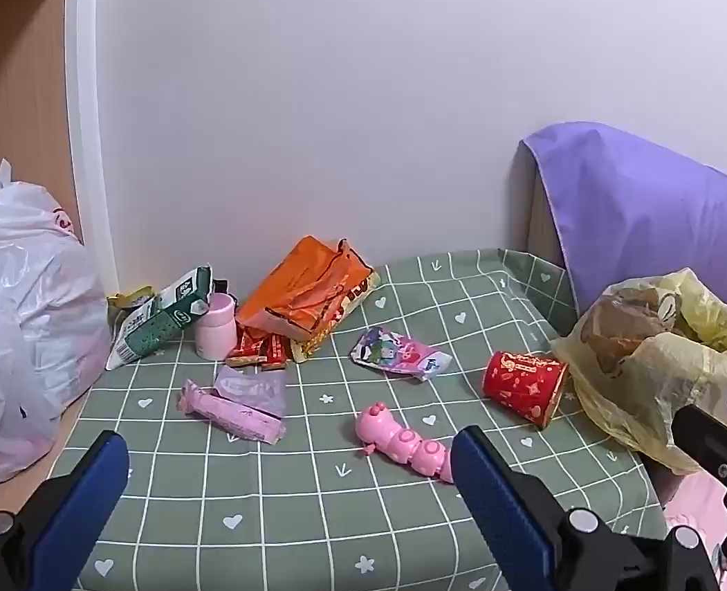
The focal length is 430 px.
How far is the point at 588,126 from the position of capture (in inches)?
22.11

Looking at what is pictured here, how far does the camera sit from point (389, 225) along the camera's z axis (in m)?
0.595

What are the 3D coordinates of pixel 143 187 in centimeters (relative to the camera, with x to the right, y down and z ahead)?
(-27.9, -14.6, 48.9)

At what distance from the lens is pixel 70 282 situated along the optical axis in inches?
13.37

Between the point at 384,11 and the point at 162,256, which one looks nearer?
the point at 384,11

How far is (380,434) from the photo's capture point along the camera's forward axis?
0.368 meters

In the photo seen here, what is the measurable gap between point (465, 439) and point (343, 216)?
49.5cm

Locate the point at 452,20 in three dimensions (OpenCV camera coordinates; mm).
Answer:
(137, -372, 488)

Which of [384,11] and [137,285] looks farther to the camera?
[137,285]

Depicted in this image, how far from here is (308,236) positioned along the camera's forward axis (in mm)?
556

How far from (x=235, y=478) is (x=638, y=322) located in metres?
0.429

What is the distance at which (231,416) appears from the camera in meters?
0.369

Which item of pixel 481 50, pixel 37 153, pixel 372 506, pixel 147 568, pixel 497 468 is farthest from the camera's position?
pixel 481 50

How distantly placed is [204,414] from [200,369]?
9.5cm

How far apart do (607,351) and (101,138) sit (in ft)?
2.118

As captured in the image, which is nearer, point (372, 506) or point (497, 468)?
point (497, 468)

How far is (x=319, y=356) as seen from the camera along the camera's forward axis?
50.6 centimetres

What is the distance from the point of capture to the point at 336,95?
50.4cm

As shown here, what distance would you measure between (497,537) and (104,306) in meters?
0.465

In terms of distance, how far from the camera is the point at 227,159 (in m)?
0.505

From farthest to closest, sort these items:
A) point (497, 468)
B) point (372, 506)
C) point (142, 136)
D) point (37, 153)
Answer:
point (142, 136)
point (37, 153)
point (372, 506)
point (497, 468)

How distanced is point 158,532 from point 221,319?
0.256m

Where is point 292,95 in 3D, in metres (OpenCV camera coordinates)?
(-0.080, -0.252, 0.490)
